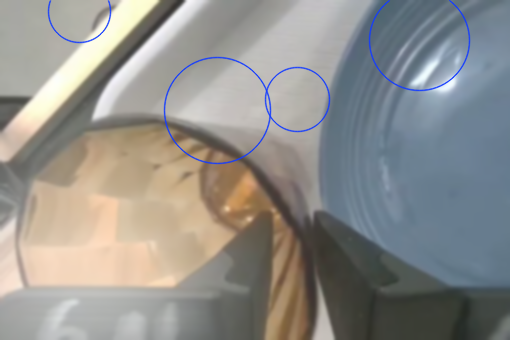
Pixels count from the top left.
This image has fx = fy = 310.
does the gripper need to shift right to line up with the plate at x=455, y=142 yes
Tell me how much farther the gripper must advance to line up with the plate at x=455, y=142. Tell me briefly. I'd say 7.1 centimeters.
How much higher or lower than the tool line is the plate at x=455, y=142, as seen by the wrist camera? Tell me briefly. It's 1.3 centimeters up.
